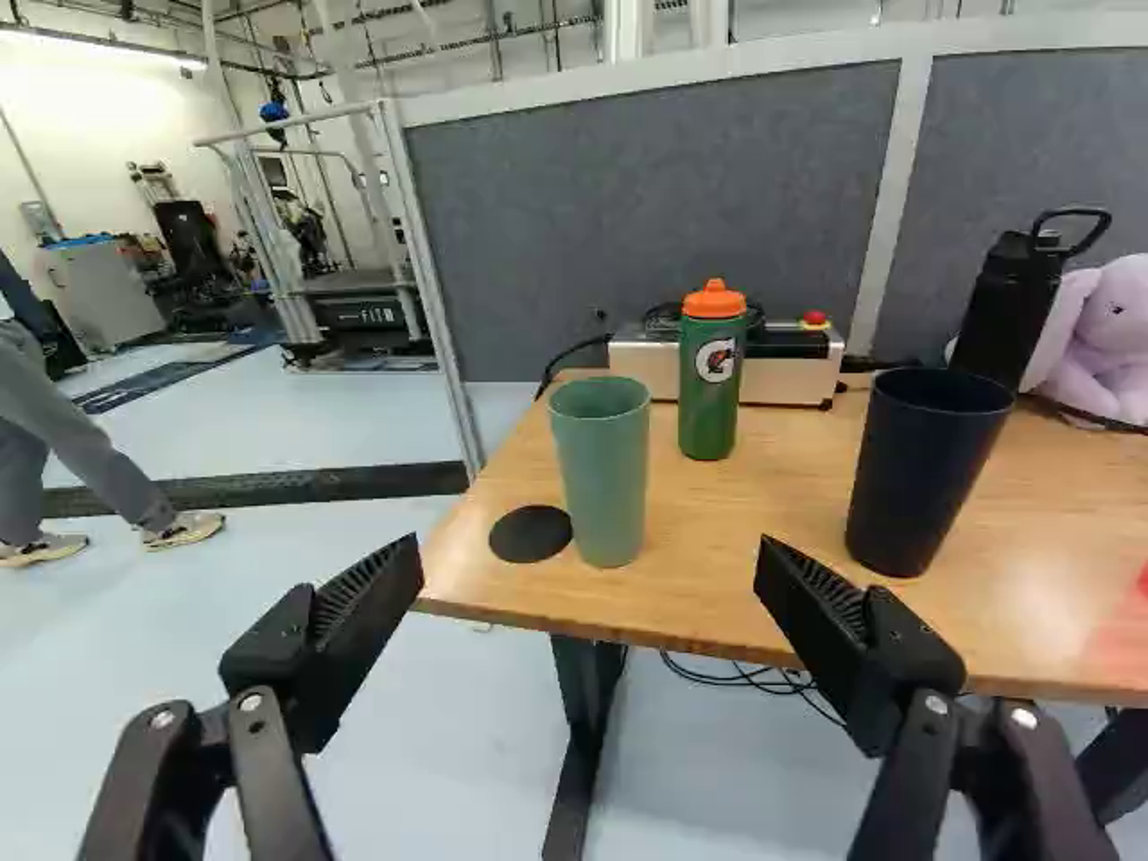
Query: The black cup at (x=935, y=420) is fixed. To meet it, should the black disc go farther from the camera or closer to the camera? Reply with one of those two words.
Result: closer
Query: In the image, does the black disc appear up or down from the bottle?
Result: down
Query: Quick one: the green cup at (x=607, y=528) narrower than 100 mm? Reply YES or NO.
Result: YES
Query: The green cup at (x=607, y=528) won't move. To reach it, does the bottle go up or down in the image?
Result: down
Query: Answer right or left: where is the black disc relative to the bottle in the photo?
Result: left
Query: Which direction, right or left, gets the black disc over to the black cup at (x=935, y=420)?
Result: right
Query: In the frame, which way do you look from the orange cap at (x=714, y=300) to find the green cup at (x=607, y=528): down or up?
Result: down
